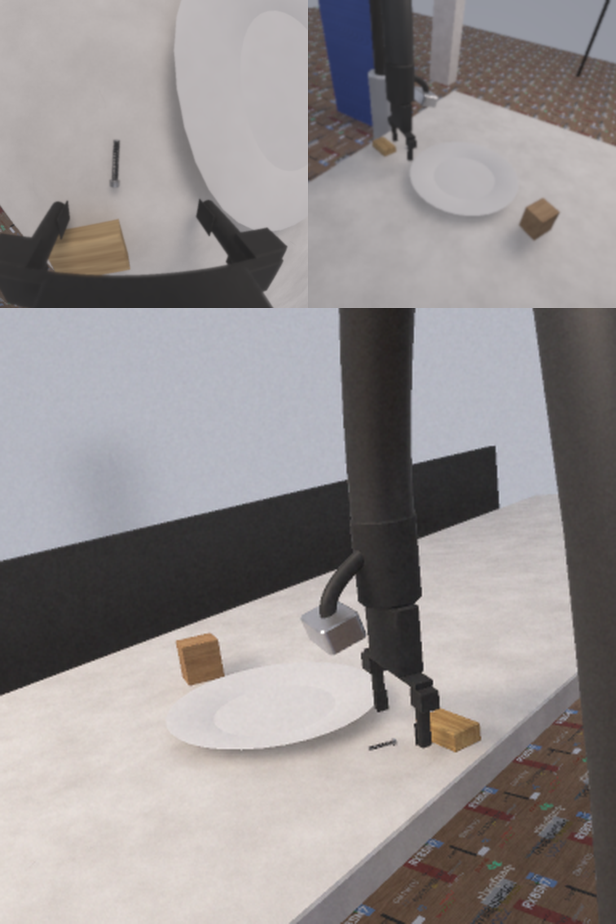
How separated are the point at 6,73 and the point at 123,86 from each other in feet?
0.222

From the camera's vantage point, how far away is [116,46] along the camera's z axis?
0.095 metres

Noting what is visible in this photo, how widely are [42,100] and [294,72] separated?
0.577 ft

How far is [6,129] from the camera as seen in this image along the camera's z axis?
0.090m

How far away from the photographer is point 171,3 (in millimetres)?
96

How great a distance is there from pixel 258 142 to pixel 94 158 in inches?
4.18

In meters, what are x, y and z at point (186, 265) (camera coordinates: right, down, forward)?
(0.029, 0.087, 0.140)

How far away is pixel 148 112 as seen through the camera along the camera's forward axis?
0.107m

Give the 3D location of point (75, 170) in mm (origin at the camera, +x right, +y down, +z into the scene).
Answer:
(-44, 9, 105)

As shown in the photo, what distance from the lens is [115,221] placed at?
0.113 m

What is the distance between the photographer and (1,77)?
0.083 metres

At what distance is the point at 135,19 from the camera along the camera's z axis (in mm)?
94

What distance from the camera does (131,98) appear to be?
4.07 inches

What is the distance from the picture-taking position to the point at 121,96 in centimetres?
10.2

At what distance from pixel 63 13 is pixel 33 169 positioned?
0.093m

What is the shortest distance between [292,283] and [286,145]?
240mm

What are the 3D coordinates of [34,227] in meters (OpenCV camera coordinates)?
(-0.076, 0.048, 0.106)

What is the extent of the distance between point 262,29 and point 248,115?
6.5 centimetres
